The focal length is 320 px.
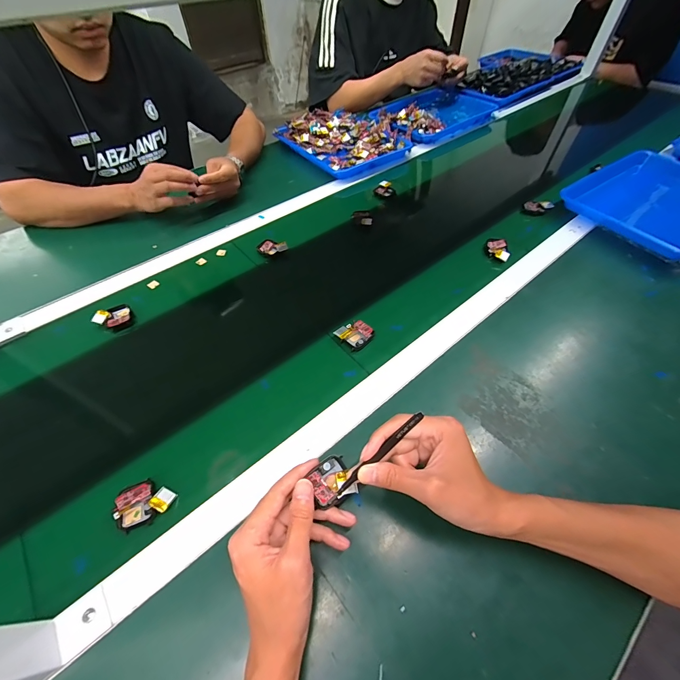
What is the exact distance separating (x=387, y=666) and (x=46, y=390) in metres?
0.637

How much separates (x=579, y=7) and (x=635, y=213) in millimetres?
1371

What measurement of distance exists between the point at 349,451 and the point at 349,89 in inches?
42.92

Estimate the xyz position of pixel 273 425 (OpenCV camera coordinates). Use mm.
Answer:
(-84, 109, 404)

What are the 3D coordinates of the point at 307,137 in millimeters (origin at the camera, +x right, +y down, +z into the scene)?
(-87, -541, 853)

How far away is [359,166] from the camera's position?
0.764m

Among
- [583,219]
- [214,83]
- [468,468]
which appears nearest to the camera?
[468,468]

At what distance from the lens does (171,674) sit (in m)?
0.267

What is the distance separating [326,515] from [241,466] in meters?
0.126

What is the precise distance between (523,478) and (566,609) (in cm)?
11.1

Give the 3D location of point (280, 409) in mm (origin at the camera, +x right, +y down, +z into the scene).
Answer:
(-77, 91, 416)

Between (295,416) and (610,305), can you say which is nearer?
(295,416)

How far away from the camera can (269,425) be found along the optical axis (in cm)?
40.4

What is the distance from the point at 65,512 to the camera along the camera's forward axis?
345mm

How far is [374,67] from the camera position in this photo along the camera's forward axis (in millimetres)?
1065

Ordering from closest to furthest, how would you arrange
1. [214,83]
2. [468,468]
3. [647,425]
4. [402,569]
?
[468,468], [402,569], [647,425], [214,83]

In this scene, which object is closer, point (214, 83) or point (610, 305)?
point (610, 305)

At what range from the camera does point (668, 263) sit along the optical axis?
567 mm

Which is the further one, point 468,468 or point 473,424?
point 473,424

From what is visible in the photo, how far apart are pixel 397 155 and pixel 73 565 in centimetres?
94.0

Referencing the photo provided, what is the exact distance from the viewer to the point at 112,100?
693 millimetres

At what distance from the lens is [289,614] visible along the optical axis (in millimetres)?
237

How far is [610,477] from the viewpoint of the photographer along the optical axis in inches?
14.11
